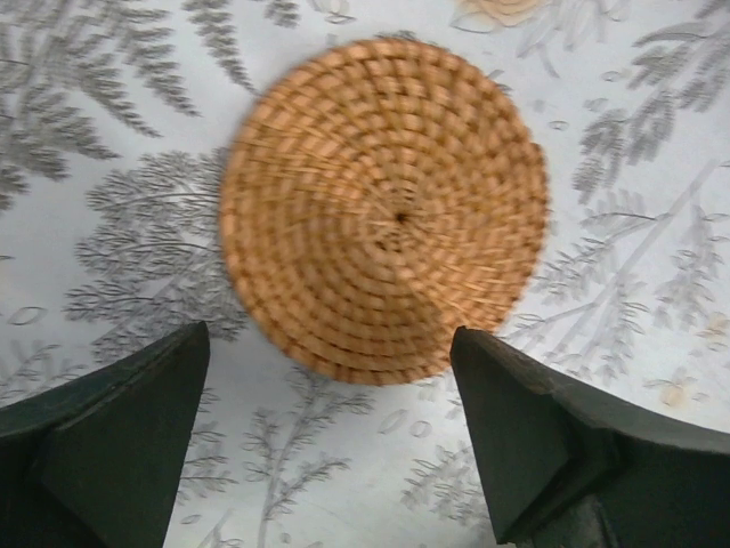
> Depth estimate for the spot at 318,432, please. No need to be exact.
Close to 17 cm.
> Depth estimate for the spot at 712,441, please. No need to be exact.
Close to 7 cm.
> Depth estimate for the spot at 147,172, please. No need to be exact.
Close to 14 cm.
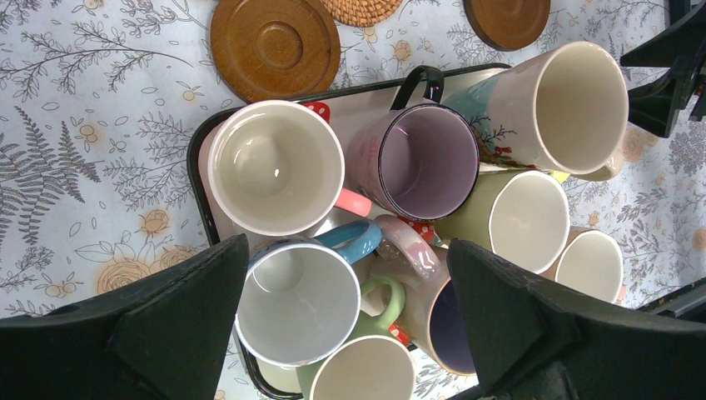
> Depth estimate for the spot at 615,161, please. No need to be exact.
Close to 29 cm.
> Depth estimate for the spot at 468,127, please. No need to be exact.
Close to 28 cm.
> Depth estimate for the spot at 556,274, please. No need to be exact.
Close to 29 cm.
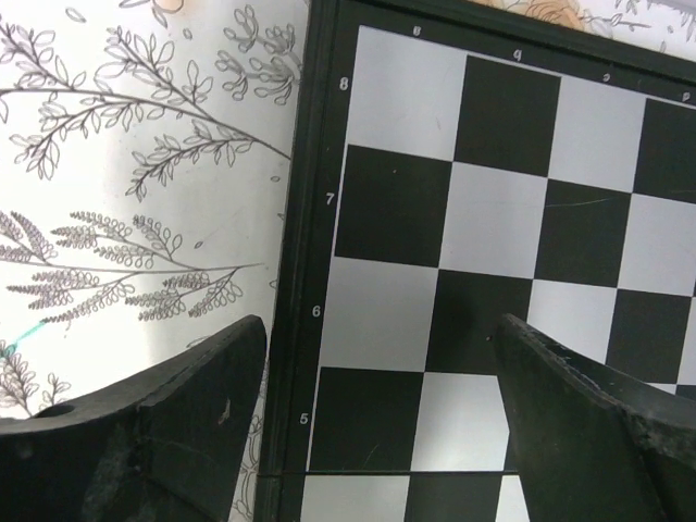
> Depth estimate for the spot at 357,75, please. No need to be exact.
Close to 15 cm.
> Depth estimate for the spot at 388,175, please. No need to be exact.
Close to 15 cm.
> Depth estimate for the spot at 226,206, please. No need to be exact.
Close to 16 cm.
